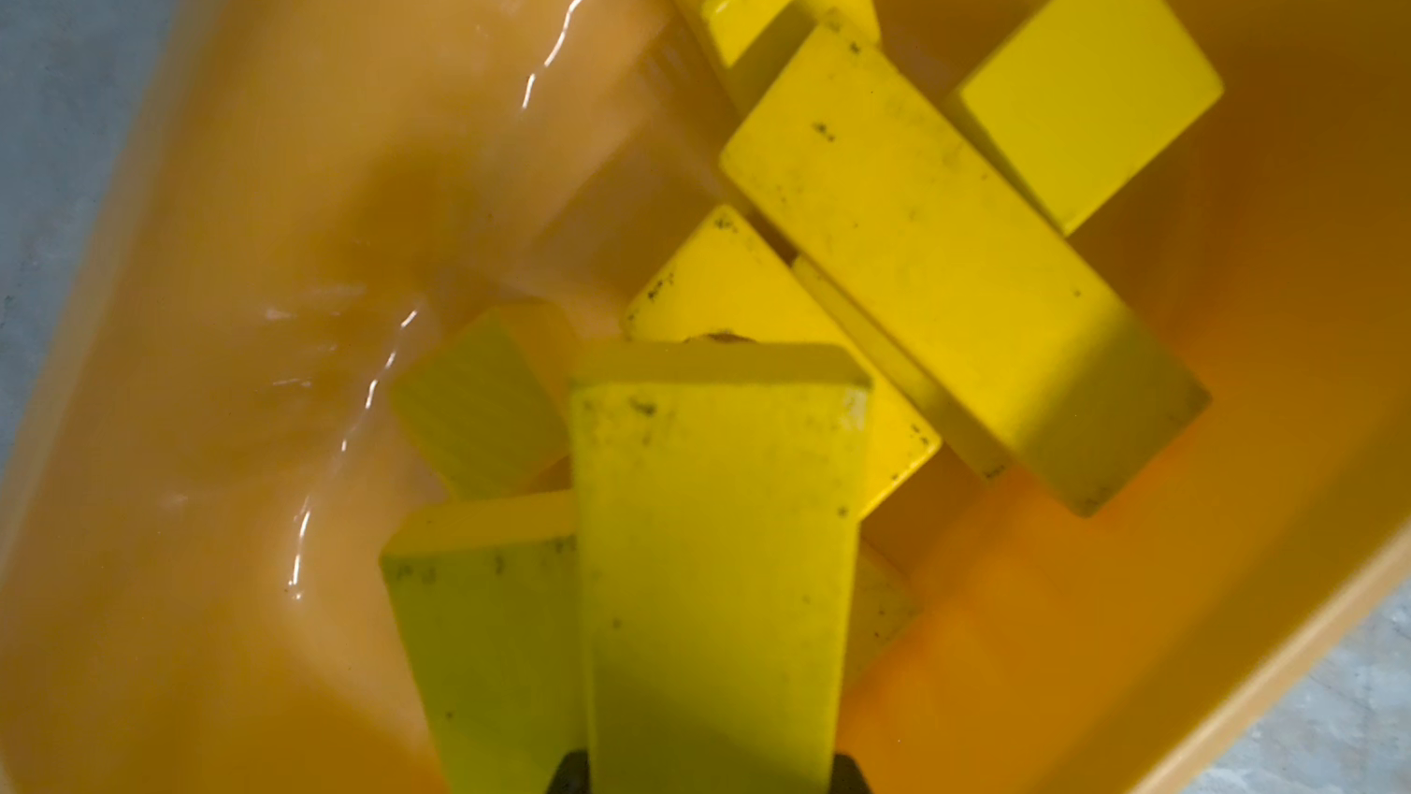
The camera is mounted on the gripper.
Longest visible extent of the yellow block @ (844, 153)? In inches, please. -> 3.6 inches
